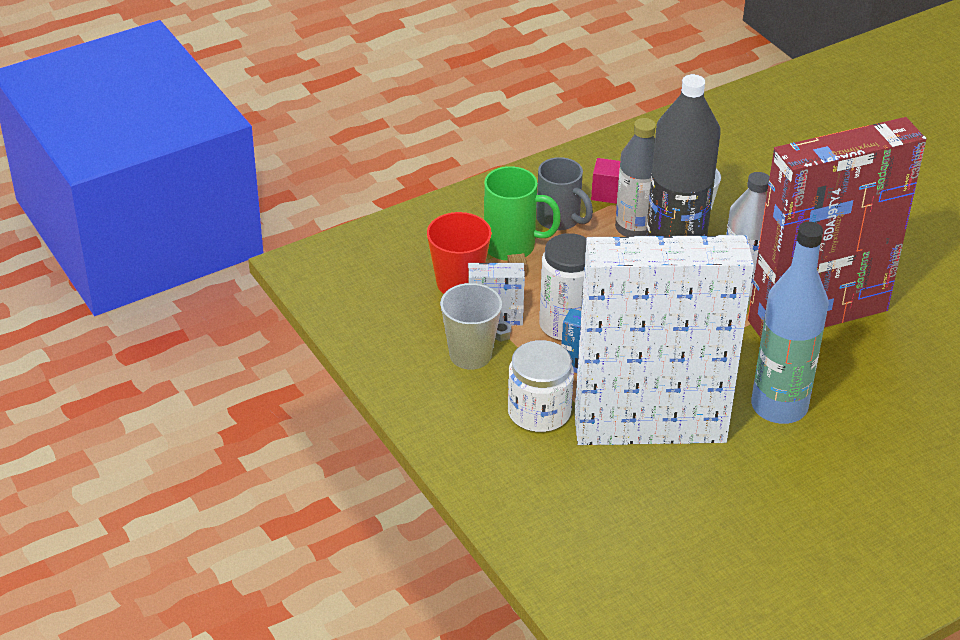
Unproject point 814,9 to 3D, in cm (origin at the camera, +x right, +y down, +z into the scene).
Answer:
(77.6, -72.0, 414.1)

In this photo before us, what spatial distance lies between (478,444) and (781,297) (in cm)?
43.3

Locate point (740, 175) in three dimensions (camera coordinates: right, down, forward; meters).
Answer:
(0.401, -0.222, 2.748)

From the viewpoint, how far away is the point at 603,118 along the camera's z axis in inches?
161.47

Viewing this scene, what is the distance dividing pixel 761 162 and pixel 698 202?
1.084ft

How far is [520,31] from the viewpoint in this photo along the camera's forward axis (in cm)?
436.2

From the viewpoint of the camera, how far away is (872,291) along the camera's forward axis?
248.0 centimetres

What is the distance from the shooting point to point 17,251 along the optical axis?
372.9cm

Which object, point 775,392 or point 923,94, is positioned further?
point 923,94

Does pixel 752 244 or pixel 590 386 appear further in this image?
pixel 752 244

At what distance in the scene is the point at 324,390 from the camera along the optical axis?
135.31 inches

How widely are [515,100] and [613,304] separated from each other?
6.739 feet

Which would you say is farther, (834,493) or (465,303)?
(465,303)

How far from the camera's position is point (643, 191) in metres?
2.572

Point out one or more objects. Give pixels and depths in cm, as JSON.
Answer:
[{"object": "cup", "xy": [471, 323], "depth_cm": 235.2}, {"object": "bottle", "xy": [635, 180], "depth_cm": 256.0}]

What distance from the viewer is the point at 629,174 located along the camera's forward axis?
2.559 metres

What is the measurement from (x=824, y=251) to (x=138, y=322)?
5.413 feet

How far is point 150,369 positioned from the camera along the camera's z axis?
136.76 inches
